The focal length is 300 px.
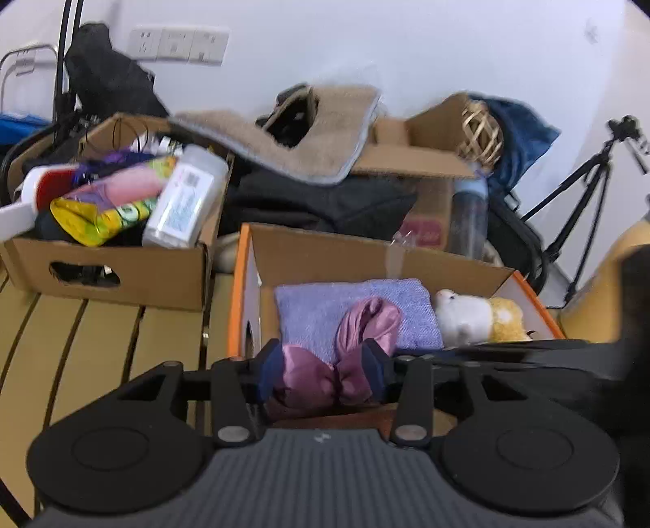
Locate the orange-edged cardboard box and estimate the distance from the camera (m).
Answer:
(244, 284), 0.191 m

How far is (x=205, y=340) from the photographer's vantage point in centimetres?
23.4

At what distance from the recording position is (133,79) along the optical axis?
0.391 m

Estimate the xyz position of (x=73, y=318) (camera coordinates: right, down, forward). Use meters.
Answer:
(-0.211, 0.039, 0.190)

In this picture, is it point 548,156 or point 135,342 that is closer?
point 135,342

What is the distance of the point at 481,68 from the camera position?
2.132 ft

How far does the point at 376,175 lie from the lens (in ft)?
1.156

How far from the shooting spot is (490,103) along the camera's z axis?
2.012 ft

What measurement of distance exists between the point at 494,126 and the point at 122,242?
0.804 metres

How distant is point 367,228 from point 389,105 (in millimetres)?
566

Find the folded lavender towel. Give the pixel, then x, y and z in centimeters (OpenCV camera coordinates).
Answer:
[310,314], at (-1.0, 3.3, 23.2)

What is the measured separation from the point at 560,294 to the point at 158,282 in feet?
4.227

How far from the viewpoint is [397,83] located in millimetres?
670

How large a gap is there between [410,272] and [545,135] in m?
0.718

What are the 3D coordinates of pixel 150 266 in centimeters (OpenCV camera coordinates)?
(-12.7, -0.4, 19.9)

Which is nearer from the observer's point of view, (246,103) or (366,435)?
(366,435)

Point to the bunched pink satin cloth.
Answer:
(325, 365)

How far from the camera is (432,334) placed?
249 mm

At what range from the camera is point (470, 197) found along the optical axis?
48.1 cm

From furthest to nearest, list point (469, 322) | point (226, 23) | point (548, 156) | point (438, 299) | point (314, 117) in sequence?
point (548, 156)
point (226, 23)
point (314, 117)
point (438, 299)
point (469, 322)
